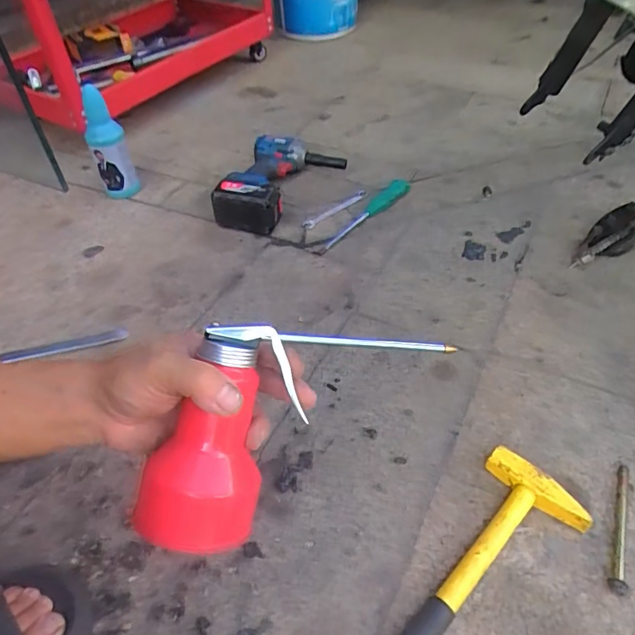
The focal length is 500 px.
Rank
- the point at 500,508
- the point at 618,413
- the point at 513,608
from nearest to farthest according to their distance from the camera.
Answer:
the point at 513,608
the point at 500,508
the point at 618,413

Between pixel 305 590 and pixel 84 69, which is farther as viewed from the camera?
pixel 84 69

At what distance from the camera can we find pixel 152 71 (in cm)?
107.5

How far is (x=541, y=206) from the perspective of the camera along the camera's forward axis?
857 millimetres

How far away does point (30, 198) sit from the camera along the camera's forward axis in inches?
37.71

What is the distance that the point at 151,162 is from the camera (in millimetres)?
1041

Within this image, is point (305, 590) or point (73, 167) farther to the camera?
point (73, 167)

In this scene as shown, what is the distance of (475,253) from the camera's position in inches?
31.63

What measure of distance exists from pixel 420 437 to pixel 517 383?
0.508 feet

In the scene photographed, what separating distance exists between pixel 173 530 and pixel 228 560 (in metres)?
0.24

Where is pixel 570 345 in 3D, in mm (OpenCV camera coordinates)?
(342, 37, 670)

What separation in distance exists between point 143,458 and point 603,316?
2.114ft

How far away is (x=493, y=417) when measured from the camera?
2.012 ft

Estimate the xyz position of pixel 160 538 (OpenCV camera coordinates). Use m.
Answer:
(-0.097, 0.137, 0.306)

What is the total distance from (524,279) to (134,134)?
36.28 inches

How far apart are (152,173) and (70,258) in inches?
10.64

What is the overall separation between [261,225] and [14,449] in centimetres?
59.2

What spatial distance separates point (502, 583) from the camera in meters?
0.49

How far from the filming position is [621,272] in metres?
0.75

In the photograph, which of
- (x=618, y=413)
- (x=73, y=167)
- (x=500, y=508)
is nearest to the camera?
(x=500, y=508)

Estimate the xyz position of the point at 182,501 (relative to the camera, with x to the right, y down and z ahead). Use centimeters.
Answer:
(-8.3, 11.3, 30.5)

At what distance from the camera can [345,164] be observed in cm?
95.8
